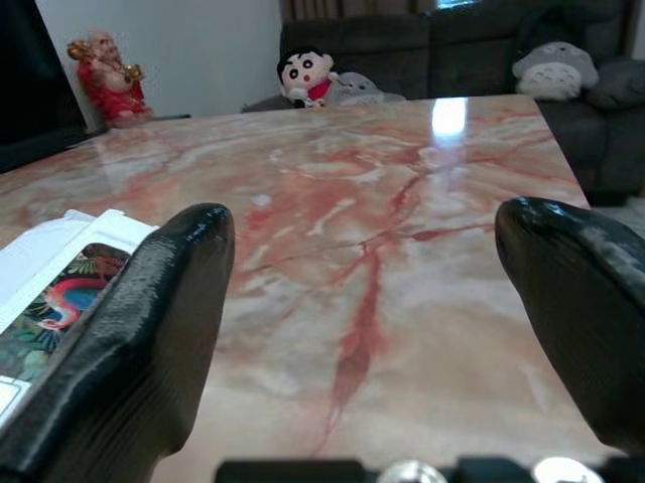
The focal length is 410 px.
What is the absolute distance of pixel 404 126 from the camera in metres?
0.62

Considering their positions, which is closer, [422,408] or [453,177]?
[422,408]

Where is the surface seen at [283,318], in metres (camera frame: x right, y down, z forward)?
(-0.022, 0.050, 0.251)

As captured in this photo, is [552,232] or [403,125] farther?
[403,125]

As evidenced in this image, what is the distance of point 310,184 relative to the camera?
45.2 cm

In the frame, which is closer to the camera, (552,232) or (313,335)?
(552,232)

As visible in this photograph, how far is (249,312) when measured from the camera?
261 millimetres

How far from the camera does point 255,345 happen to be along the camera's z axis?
0.765ft

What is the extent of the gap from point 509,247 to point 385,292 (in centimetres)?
16.9

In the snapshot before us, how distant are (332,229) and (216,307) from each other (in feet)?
0.86

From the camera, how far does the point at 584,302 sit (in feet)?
0.23

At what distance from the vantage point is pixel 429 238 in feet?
1.02

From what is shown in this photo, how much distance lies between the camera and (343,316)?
0.805 feet

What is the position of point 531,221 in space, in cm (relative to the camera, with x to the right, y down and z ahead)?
(4.4, -0.3, 8.5)

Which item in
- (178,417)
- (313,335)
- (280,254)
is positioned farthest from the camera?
(280,254)

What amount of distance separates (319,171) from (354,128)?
0.20 meters

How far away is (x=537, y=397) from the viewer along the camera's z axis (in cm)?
17.8

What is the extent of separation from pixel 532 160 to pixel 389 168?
0.490 feet

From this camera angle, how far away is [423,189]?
1.302ft

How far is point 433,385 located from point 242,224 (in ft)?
0.79

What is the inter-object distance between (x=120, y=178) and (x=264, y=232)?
1.118 ft

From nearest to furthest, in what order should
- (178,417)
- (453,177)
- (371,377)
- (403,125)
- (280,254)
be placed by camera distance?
(178,417), (371,377), (280,254), (453,177), (403,125)

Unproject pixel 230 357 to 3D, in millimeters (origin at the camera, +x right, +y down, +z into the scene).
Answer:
(-50, 68, 227)
